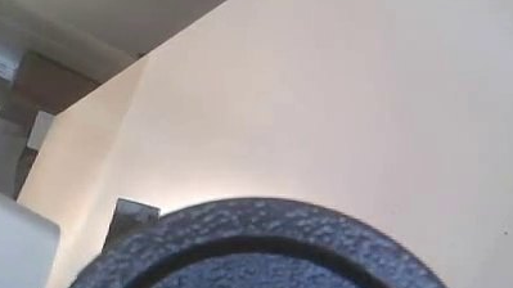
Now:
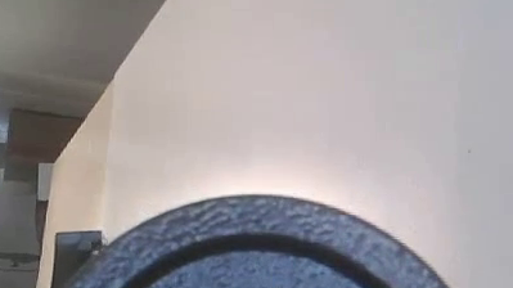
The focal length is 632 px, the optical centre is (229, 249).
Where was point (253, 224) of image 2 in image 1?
moved
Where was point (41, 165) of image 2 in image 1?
[41, 113]
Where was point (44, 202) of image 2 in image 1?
[33, 150]
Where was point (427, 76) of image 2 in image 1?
[475, 155]
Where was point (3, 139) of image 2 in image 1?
[9, 76]
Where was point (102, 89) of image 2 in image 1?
[127, 61]
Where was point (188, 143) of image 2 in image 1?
[213, 141]
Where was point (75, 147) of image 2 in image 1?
[85, 107]
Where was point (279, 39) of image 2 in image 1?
[336, 75]
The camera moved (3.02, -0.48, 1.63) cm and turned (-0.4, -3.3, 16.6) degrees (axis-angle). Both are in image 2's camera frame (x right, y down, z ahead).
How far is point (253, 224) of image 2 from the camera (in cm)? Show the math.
Same point in image 1: it moved, so can't triangulate
Depth by eye ≈ 10.1 cm
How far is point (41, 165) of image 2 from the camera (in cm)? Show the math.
Same point in image 1: (41, 113)
Lens distortion: small
Without the rotation = (41, 113) rotated by (0.4, 3.3, -16.6) degrees = (48, 164)
Disparity in x = 48 − 41 = 7 px, too small to triangulate
Depth by eye ≈ 321.9 cm
